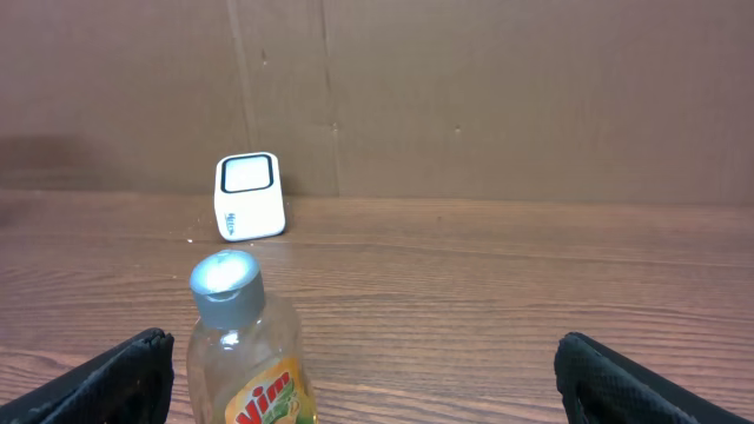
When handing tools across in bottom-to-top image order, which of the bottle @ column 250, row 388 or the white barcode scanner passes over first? the bottle
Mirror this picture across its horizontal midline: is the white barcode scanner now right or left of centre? left
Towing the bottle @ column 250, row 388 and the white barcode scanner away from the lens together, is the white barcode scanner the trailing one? no
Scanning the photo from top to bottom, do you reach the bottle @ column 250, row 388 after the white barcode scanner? yes
